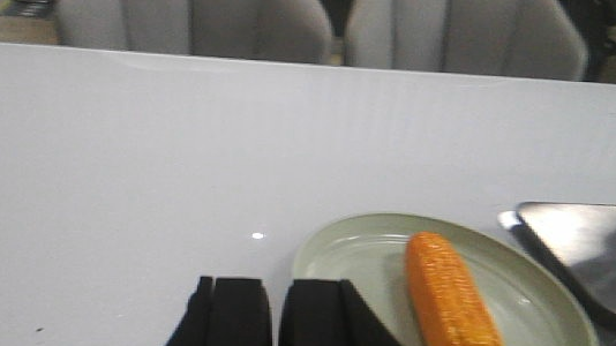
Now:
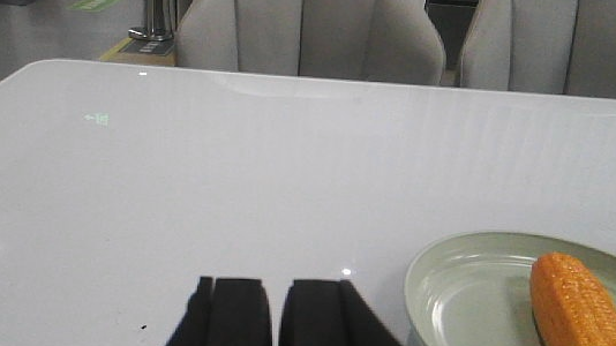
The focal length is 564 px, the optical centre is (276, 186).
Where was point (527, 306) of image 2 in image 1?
[402, 280]
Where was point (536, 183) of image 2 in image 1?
[413, 160]
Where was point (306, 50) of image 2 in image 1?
[196, 22]
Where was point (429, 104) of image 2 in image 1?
[317, 82]
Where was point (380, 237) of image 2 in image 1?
[271, 222]
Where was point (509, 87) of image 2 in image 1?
[392, 59]
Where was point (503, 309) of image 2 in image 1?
[381, 286]
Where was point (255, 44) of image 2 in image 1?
[143, 17]
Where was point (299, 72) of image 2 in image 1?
[191, 44]
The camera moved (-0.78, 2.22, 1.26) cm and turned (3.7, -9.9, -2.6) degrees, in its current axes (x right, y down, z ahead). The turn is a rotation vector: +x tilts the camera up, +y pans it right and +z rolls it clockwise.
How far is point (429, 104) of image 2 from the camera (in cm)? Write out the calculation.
In image 1: (317, 82)
Lens distortion: small
Without the rotation = (317, 82) rotated by (-3.7, 9.9, 2.6) degrees = (420, 121)
Disparity in y = 121 - 104 = 17 px
Pixels from centre = 121 - 186 = -65 px
Depth = (focal length * move down - pixels from centre * move ahead) / disparity = (564 * 2.22 - (-65) * 1.26) / 17 = (1252.08 - (-81.9)) / 17 = 1333.98 / 17 = 78.5 cm
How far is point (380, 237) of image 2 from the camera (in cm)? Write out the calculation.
In image 1: (271, 222)
Lens distortion: small
Without the rotation = (271, 222) rotated by (-3.7, 9.9, 2.6) degrees = (367, 262)
Disparity in y = 262 - 237 = 25 px
Pixels from centre = 262 - 186 = 76 px
Depth = (focal length * move down - pixels from centre * move ahead) / disparity = (564 * 2.22 - 76 * 1.26) / 25 = (1252.08 - 95.76) / 25 = 1156.32 / 25 = 46.3 cm
